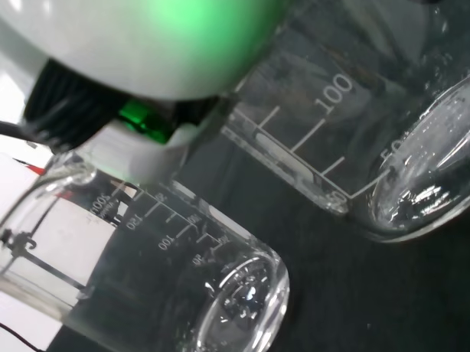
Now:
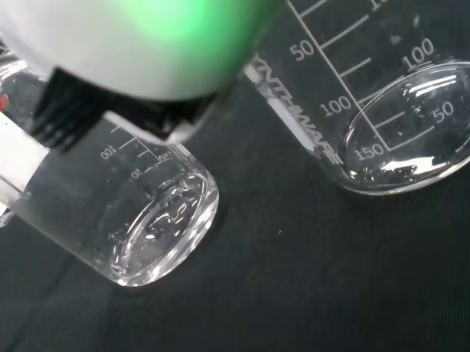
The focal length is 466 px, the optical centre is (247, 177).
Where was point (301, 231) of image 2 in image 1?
[399, 318]
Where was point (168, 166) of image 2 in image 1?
[229, 248]
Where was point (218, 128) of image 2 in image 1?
[275, 193]
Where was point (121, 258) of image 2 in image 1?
out of view
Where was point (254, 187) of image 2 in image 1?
[328, 261]
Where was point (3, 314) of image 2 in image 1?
out of view
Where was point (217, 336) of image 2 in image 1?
out of view
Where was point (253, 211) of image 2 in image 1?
[333, 292]
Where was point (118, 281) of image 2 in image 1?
out of view
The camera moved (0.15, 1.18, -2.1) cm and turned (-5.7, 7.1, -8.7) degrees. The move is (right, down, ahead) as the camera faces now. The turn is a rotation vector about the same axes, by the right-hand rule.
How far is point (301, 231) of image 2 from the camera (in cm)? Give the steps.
In image 1: (399, 318)
Lens distortion: small
Without the rotation = (399, 318) rotated by (5.7, -7.1, 8.7) degrees = (316, 281)
Parallax in y = 281 - 231 = 50 px
Pixels from centre = 281 - 177 = 104 px
Depth = (focal length * move down - pixels from centre * move ahead) / parallax = (466 * 1.18 - 104 * (-2.1)) / 50 = (549.88 - (-218.4)) / 50 = 768.28 / 50 = 15.4 cm
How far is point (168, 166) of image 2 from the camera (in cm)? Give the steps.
In image 1: (229, 248)
Lens distortion: small
Without the rotation = (229, 248) rotated by (5.7, -7.1, 8.7) degrees = (164, 194)
Parallax in y = 194 - 166 = 28 px
Pixels from centre = 194 - 177 = 17 px
Depth = (focal length * move down - pixels from centre * move ahead) / parallax = (466 * 1.18 - 17 * (-2.1)) / 28 = (549.88 - (-35.7)) / 28 = 585.58 / 28 = 20.9 cm
